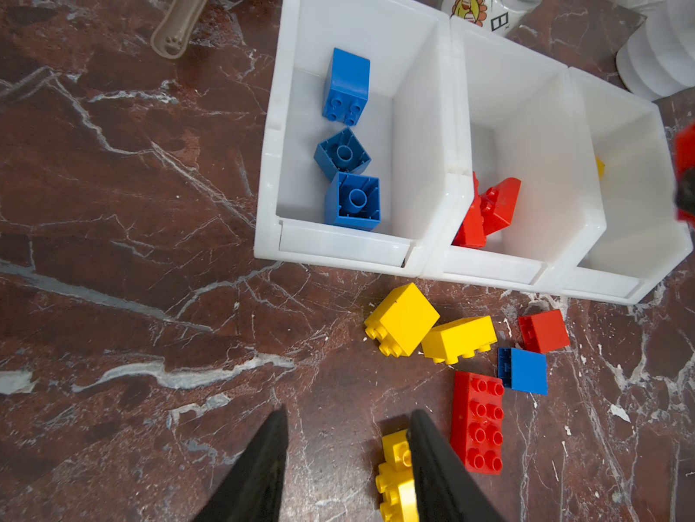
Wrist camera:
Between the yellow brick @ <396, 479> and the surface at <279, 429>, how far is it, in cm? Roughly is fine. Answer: Somewhere around 15 cm.
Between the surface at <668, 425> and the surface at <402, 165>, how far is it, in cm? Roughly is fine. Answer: Somewhere around 38 cm.
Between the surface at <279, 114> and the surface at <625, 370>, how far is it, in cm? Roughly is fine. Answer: Somewhere around 40 cm.
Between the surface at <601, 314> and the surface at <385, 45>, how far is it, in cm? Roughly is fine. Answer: Somewhere around 34 cm.
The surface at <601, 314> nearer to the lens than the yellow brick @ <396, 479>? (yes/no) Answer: No
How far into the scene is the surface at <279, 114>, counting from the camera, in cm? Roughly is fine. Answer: Around 16 cm.
